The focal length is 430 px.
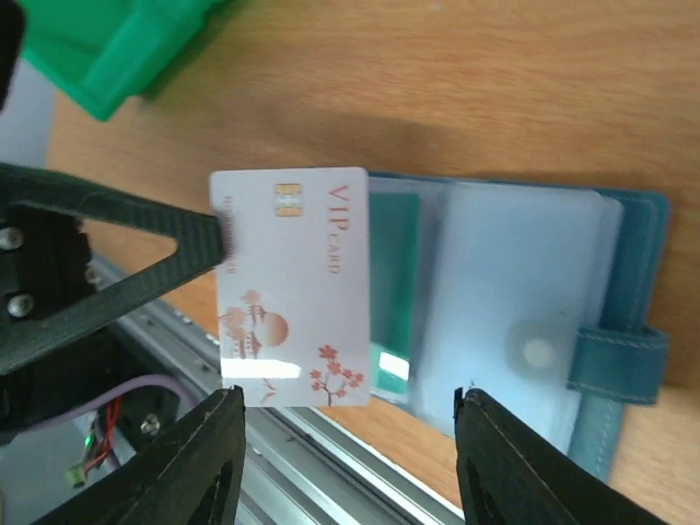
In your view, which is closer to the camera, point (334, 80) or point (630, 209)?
point (630, 209)

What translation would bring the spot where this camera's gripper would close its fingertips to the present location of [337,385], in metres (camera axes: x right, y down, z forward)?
(-0.004, 0.011, 0.059)

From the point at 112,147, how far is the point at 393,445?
0.345 m

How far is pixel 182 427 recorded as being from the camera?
7.2 centimetres

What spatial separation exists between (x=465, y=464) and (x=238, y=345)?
0.089 m

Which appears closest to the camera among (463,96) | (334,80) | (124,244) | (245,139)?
(463,96)

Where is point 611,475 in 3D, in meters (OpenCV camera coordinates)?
(0.089, 0.073, 0.143)

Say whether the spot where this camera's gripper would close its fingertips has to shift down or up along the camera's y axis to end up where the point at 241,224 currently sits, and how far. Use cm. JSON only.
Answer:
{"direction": "up", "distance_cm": 4.6}

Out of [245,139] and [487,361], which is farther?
[245,139]

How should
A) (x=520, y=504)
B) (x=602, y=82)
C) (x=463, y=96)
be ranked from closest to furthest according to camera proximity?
(x=520, y=504), (x=602, y=82), (x=463, y=96)

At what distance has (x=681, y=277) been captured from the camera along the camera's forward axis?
133mm

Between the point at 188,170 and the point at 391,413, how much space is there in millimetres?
215

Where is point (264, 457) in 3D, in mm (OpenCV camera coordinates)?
(-49, 117, 252)

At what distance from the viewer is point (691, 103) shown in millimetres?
132

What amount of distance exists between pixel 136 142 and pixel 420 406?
31.0 cm

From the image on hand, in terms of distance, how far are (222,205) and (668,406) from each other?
0.520 ft

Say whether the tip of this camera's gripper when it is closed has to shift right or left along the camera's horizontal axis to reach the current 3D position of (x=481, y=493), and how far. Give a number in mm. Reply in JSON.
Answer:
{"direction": "right", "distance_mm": 26}

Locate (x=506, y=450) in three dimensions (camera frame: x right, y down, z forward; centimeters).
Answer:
(2.6, 3.1, 7.0)

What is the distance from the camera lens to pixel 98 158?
0.394 m

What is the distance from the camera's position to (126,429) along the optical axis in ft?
1.071

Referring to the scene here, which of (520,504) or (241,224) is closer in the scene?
(520,504)

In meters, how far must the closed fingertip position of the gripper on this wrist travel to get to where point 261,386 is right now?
0.068

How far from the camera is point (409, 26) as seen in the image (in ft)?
0.636

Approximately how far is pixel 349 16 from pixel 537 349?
0.590ft

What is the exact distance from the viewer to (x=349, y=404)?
15.5cm

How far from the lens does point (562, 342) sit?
0.133m

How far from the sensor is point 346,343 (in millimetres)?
153
